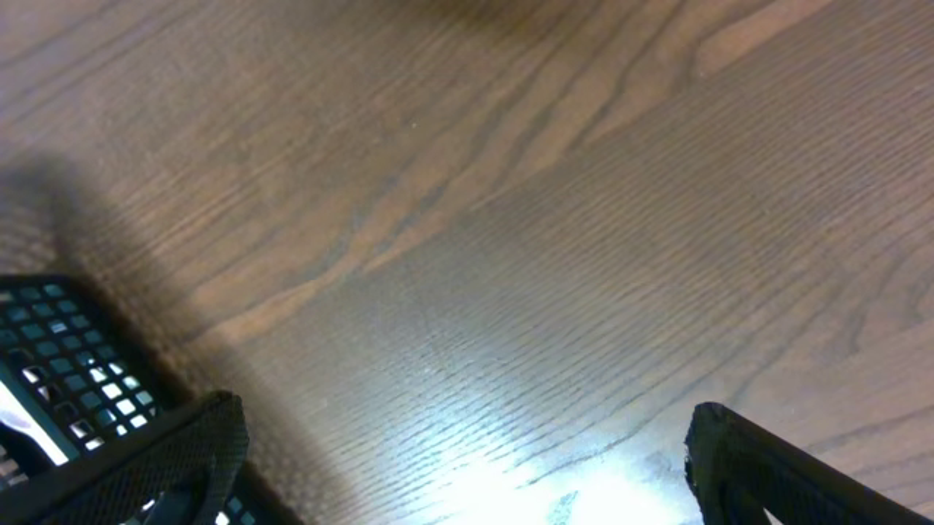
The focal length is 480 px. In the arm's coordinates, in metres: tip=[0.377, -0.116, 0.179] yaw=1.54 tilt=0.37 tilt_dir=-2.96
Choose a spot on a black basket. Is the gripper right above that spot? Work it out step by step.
Black basket: pixel (59, 358)
Where the gripper would land: (490, 298)
Gap right in the picture ≈ -0.234 m
Gap up in the picture ≈ -0.030 m
Picture right, in the arm's axes = (cos(yaw), sin(yaw)) = (cos(1.54), sin(1.54)) = (0.031, 1.000)
Picture up, in the arm's axes = (-sin(yaw), cos(yaw)) = (-1.000, 0.031)
Move = gap right × picture right + gap up × picture up = -0.234 × (0.031, 1.000) + (-0.030) × (-1.000, 0.031) = (0.023, -0.235) m
Target = tip + move = (0.377, -0.116) + (0.023, -0.235) = (0.400, -0.351) m
Distance to move = √(0.023² + (-0.235)²) = 0.236 m
Lined up (within 0.02 m)? 0.236 ≥ 0.02, so no
